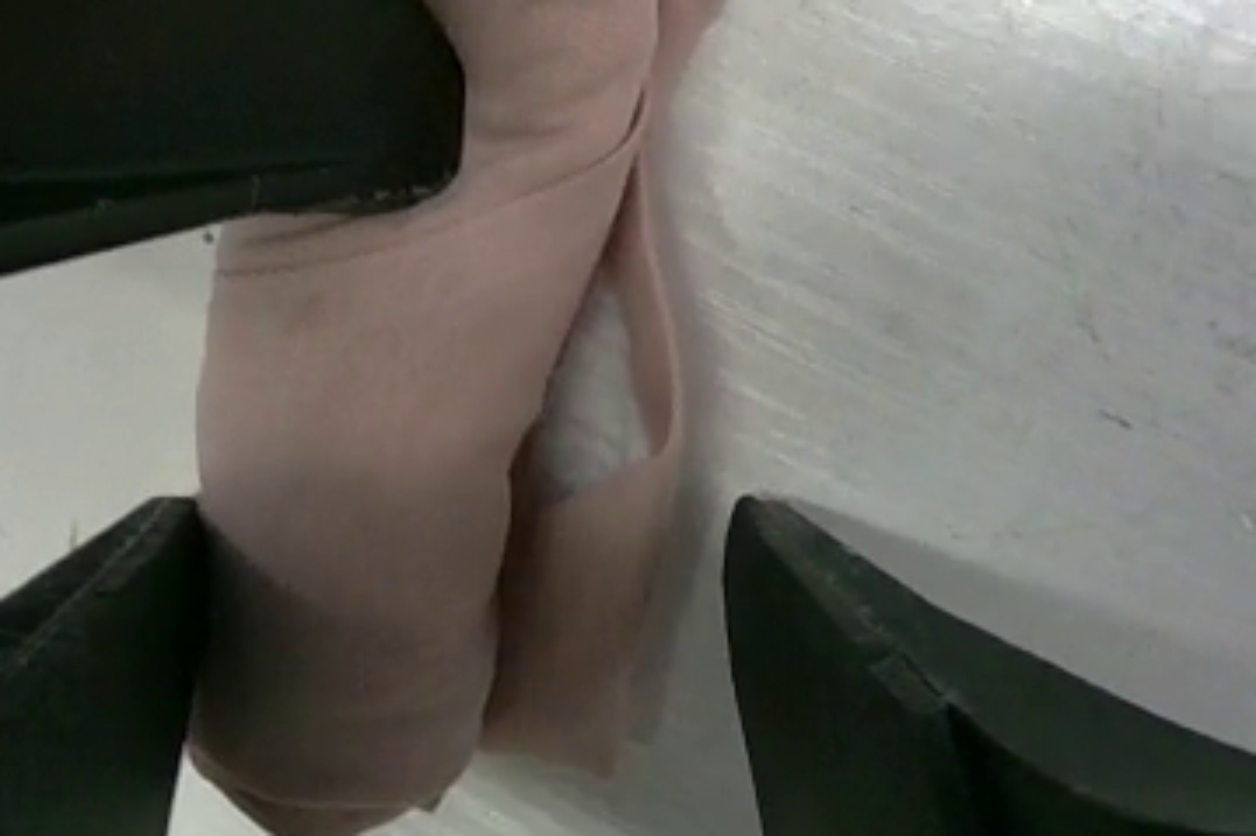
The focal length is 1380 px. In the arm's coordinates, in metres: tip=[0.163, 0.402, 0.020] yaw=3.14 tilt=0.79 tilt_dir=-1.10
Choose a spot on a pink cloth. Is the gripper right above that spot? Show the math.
Pink cloth: at (425, 613)
Going straight down, the gripper lands at: (441, 504)
Error right in the picture ≈ 0.003 m
Error up in the picture ≈ -0.009 m
Picture right, in the arm's axes = (cos(yaw), sin(yaw)) = (cos(3.14), sin(3.14)) = (-1.000, 0.002)
Picture up, in the arm's axes = (-sin(yaw), cos(yaw)) = (-0.002, -1.000)
Move = error right * picture right + error up * picture up = 0.003 * (-1.000, 0.002) + (-0.009) * (-0.002, -1.000) = (-0.003, 0.009) m
New position = tip + move = (0.163, 0.402) + (-0.003, 0.009) = (0.160, 0.411) m
Distance to move = sqrt((-0.003)^2 + 0.009^2) = 0.009 m
Lined up (within 0.02 m)? 0.009 < 0.02, so yes
